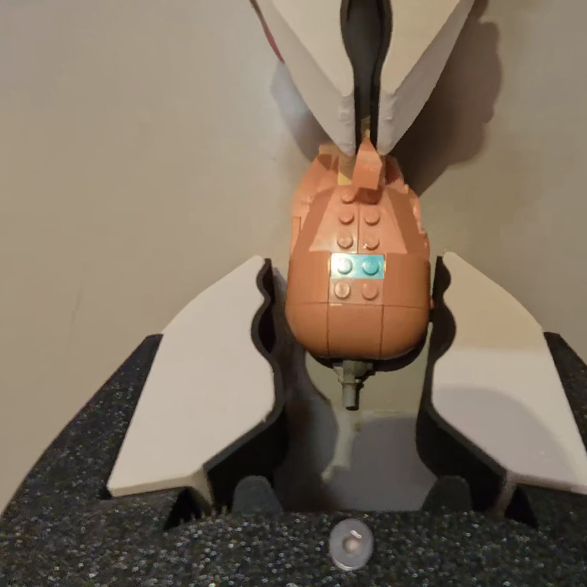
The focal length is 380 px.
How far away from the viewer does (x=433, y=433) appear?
0.07m

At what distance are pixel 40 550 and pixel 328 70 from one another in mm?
110

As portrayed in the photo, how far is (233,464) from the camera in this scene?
6.9cm

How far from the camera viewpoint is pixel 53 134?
185 millimetres

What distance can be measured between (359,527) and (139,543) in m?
0.03

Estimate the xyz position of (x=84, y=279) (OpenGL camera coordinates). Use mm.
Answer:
(-80, 6, -170)

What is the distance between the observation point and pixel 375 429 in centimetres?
13.4

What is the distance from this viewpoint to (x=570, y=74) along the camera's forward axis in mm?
137

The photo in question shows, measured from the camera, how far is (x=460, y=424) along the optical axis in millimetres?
66

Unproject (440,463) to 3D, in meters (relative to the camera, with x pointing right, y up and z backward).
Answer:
(0.029, -0.033, -0.070)

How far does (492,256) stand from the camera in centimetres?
13.3

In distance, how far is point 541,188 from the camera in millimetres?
133

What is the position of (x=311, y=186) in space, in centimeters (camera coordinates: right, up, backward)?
(0.9, 3.7, -13.1)

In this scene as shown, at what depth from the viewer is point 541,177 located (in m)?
0.13
